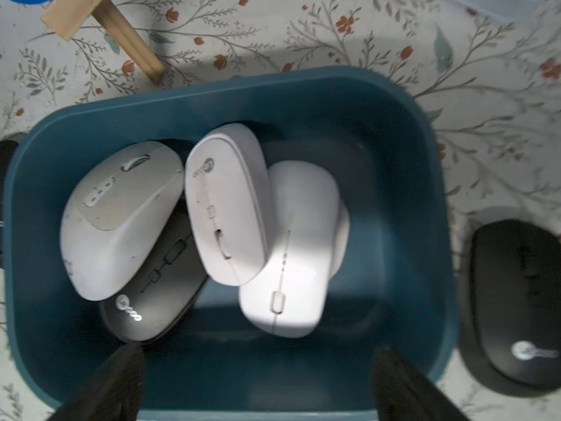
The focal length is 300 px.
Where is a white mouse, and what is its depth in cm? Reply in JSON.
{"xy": [120, 205], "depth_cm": 18.5}
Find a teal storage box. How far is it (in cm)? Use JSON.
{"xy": [334, 117], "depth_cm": 19.9}
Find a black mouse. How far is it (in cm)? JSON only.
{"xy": [518, 283], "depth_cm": 17.3}
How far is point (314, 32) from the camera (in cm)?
22.7
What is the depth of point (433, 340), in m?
0.15
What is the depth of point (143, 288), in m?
0.20
